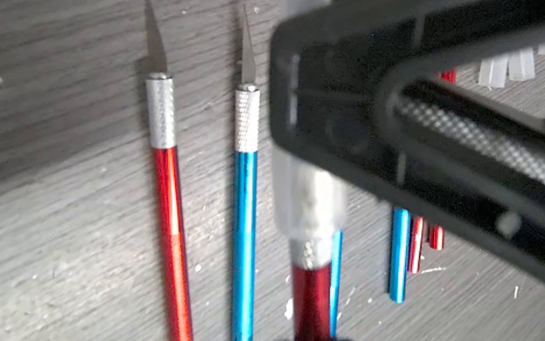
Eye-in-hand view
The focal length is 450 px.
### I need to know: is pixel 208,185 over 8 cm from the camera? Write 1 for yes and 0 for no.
1

